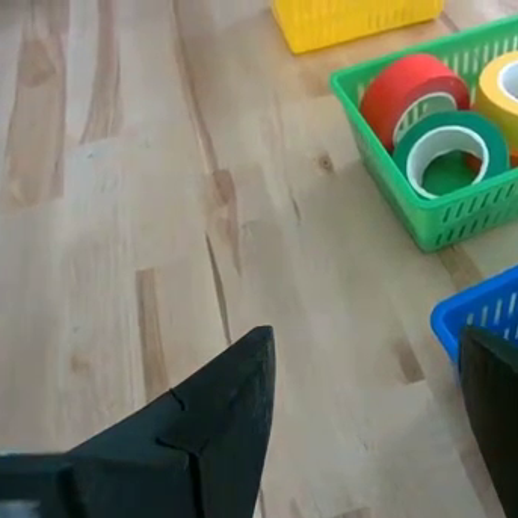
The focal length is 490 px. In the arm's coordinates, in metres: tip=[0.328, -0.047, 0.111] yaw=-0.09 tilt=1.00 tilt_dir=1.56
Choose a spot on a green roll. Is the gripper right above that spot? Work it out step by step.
Green roll: pixel (449, 133)
Going straight down, the gripper lands at: (393, 483)
Gap right in the image ≈ 0.043 m
Gap up in the image ≈ 0.166 m
Image right, in the arm's axes = (cos(yaw), sin(yaw)) = (cos(-0.09), sin(-0.09)) = (0.996, -0.090)
Image up, in the arm's axes = (-sin(yaw), cos(yaw)) = (0.090, 0.996)
Move = gap right × image right + gap up × image up = 0.043 × (0.996, -0.090) + 0.166 × (0.090, 0.996) = (0.058, 0.161) m
New position = tip + move = (0.328, -0.047) + (0.058, 0.161) = (0.386, 0.114) m
Distance to move = √(0.058² + 0.161²) = 0.171 m
Lined up (within 0.02 m)? 0.171 ≥ 0.02, so no
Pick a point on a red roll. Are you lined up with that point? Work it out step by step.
Red roll: pixel (416, 80)
Going straight down, the gripper lands at: (393, 483)
Gap right in the image ≈ 0.028 m
Gap up in the image ≈ 0.184 m
Image right, in the arm's axes = (cos(yaw), sin(yaw)) = (cos(-0.09), sin(-0.09)) = (0.996, -0.090)
Image up, in the arm's axes = (-sin(yaw), cos(yaw)) = (0.090, 0.996)
Move = gap right × image right + gap up × image up = 0.028 × (0.996, -0.090) + 0.184 × (0.090, 0.996) = (0.044, 0.181) m
New position = tip + move = (0.328, -0.047) + (0.044, 0.181) = (0.372, 0.134) m
Distance to move = √(0.044² + 0.181²) = 0.186 m
Lined up (within 0.02 m)? 0.186 ≥ 0.02, so no
